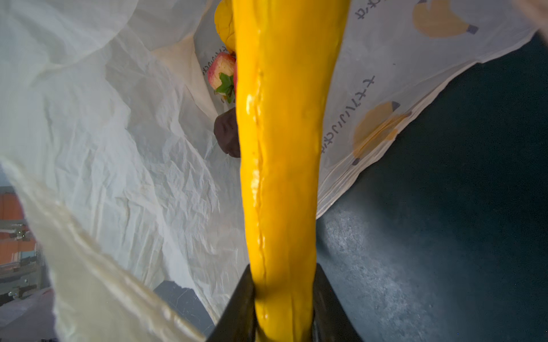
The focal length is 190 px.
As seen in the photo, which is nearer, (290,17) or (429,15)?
(290,17)

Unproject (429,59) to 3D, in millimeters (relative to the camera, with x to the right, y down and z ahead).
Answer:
(121, -81, 156)

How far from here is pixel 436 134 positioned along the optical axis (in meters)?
0.154

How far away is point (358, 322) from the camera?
18.0 cm

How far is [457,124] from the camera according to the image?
0.146 metres

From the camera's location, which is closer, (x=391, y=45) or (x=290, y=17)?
(x=290, y=17)

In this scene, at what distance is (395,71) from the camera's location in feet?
0.559

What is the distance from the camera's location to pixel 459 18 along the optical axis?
0.147 m

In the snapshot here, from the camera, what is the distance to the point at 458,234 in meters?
0.142

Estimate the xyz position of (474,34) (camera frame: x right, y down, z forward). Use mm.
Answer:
(144, -91, 142)

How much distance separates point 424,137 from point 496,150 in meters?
0.042

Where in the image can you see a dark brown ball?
(227, 133)

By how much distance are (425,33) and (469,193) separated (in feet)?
0.411

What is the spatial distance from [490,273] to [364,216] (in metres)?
0.085

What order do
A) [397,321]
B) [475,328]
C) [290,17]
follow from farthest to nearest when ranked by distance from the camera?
[397,321], [475,328], [290,17]

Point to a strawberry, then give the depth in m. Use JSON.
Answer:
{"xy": [220, 69], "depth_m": 0.238}

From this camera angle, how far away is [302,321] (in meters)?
0.064

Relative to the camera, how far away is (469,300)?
13.7 centimetres

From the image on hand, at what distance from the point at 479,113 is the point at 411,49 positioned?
0.070 meters
